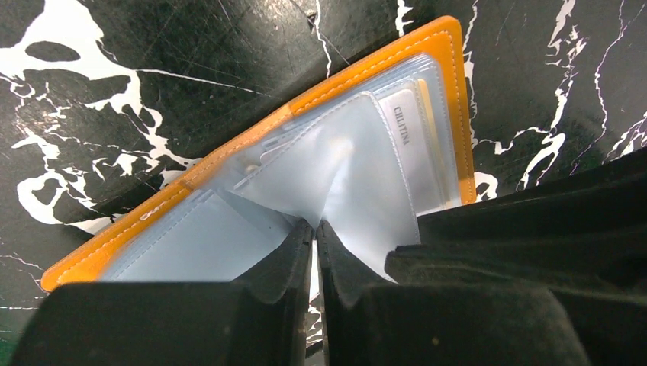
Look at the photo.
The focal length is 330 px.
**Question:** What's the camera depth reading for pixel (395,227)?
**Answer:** Close to 5.7 inches.

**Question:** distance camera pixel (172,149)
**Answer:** About 4.1 inches from the camera.

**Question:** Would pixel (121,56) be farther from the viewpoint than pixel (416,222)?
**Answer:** no

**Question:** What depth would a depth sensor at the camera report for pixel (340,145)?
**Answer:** Close to 4.6 inches.

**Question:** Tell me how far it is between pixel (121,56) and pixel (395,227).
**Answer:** About 4.6 inches, straight-line.

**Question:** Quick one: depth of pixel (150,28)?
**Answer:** It's about 3.2 inches away.

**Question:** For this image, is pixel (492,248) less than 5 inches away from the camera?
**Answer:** yes

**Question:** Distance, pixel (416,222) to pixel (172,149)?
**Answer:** About 4.0 inches apart.

